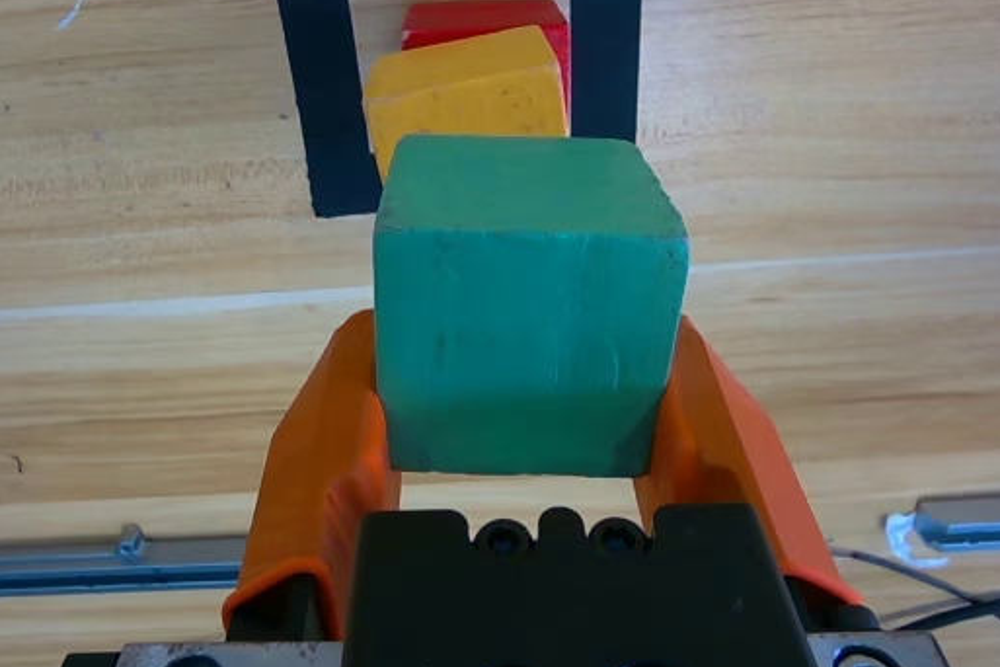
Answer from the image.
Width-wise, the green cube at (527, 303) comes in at 40mm.
